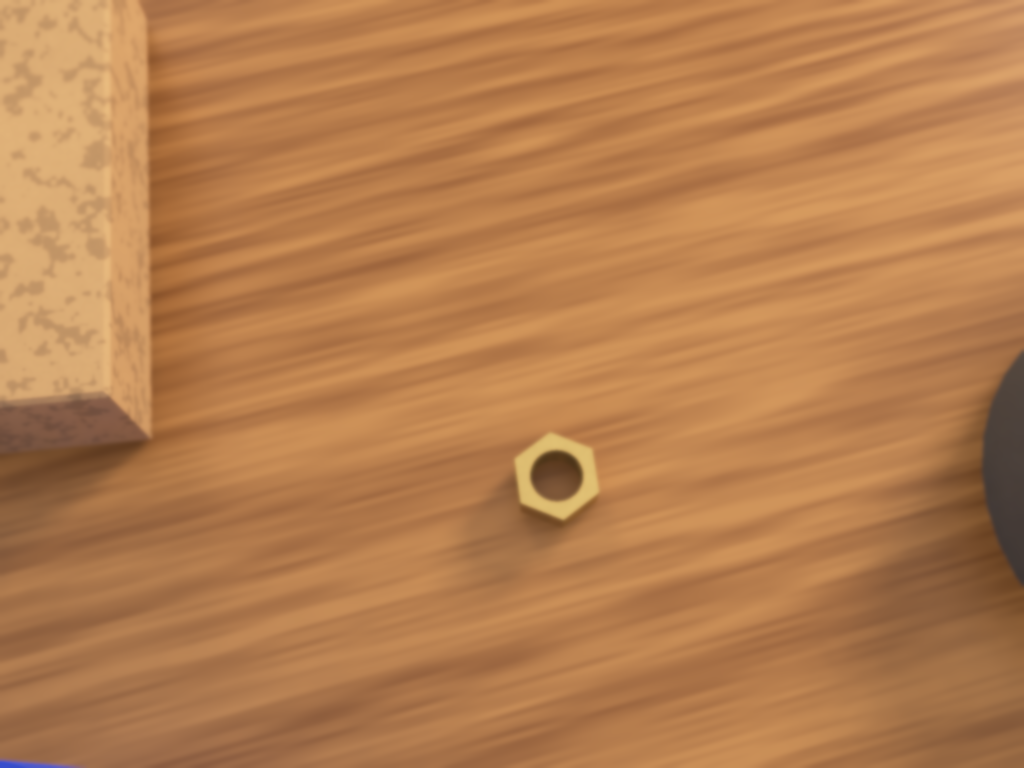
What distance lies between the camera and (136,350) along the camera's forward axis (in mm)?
205

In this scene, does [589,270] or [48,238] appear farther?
[589,270]

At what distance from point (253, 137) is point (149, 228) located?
26 mm

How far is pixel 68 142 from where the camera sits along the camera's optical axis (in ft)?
0.66

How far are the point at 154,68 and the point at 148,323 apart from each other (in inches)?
2.07

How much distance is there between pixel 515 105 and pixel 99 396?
0.09m

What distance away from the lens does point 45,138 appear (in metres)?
0.20

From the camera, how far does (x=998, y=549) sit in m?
0.20

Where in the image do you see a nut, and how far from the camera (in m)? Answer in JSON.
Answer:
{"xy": [565, 454], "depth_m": 0.204}

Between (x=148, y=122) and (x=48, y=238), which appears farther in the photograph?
(x=148, y=122)

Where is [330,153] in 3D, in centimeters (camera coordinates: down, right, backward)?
(-4.2, -3.3, -22.8)

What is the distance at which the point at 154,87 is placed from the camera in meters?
0.23

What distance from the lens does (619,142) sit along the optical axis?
22.9cm

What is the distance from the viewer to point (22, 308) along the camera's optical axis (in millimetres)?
192

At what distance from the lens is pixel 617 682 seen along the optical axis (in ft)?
0.65

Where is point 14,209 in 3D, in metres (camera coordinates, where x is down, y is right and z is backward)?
(-0.028, -0.079, -0.197)

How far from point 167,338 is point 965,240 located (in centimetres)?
14.3
